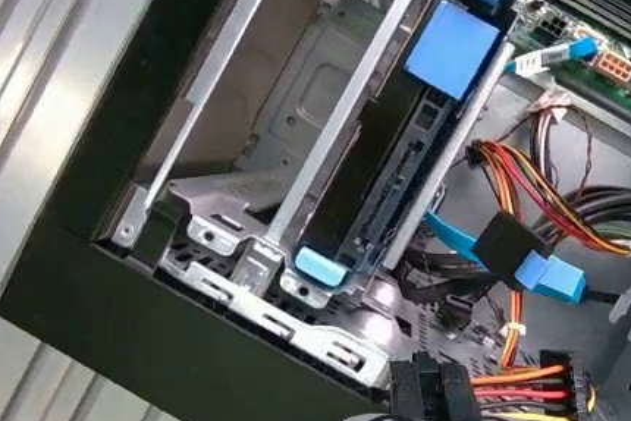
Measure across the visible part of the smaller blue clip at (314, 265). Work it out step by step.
True span ≈ 1.7 cm
Opposite edges: (295, 255), (342, 280)
Apparent span = √((342 − 295)² + (280 − 255)²) = 53 px
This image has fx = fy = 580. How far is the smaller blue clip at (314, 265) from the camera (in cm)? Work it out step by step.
Depth = focal length × true span ÷ apparent span = 580 × 1.7 ÷ 53 = 18.6 cm
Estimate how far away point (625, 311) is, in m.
0.28
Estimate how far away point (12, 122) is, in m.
0.35
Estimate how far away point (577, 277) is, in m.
0.16
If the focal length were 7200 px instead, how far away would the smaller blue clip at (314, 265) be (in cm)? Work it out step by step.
Depth = focal length × true span ÷ apparent span = 7200 × 1.7 ÷ 53 = 230.9 cm
